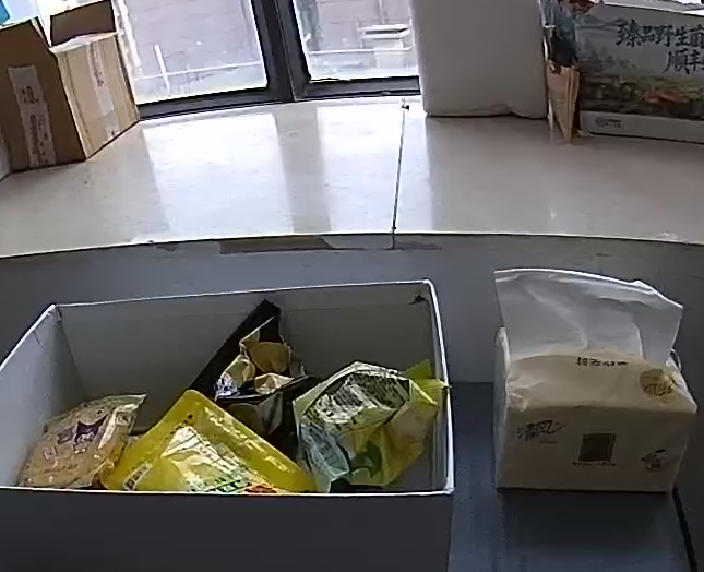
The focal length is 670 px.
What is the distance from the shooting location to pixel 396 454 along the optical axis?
0.362 meters

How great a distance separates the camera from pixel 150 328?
0.483m

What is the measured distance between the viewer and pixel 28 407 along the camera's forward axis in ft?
1.414

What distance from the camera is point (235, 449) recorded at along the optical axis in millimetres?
390

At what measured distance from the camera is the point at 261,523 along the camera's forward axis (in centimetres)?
29.3

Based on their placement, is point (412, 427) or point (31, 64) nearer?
point (412, 427)

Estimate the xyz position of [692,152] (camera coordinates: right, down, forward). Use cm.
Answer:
(40.7, -16.8, 70.5)

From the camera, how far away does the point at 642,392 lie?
40.8 centimetres

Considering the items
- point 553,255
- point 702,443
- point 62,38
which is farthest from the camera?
point 62,38

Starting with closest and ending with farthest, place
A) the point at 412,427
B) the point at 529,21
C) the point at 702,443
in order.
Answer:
the point at 412,427, the point at 702,443, the point at 529,21

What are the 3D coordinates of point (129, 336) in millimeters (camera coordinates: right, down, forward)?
(-168, 37, 487)

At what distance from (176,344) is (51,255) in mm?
172

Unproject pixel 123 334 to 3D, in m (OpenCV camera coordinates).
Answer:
(-0.172, 0.035, 0.486)

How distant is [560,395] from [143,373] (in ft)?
1.015

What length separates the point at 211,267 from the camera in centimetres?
55.0

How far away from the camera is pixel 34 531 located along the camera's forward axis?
0.309 meters

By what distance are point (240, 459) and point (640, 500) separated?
0.282 metres

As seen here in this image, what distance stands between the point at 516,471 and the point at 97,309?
326 millimetres

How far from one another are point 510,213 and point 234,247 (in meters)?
0.230

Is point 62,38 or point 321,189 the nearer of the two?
point 321,189

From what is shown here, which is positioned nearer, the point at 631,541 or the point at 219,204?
the point at 631,541

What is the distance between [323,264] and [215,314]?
0.105 metres

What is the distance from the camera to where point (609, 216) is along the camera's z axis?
0.535 meters
